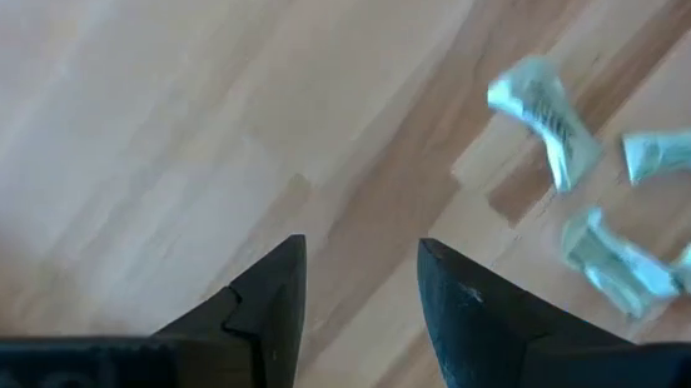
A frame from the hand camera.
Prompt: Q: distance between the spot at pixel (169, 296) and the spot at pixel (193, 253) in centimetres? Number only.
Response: 2.7

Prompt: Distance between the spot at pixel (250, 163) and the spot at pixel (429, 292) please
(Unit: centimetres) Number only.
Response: 12.5

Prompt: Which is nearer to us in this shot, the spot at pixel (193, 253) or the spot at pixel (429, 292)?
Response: spot at pixel (429, 292)

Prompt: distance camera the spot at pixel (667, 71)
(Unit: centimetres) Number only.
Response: 19.5

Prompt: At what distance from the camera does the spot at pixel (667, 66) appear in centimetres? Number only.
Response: 19.5

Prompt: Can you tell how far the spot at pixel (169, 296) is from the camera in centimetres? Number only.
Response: 20.8

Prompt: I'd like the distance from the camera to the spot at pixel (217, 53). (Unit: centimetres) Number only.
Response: 19.2

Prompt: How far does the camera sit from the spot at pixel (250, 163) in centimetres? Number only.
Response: 19.9

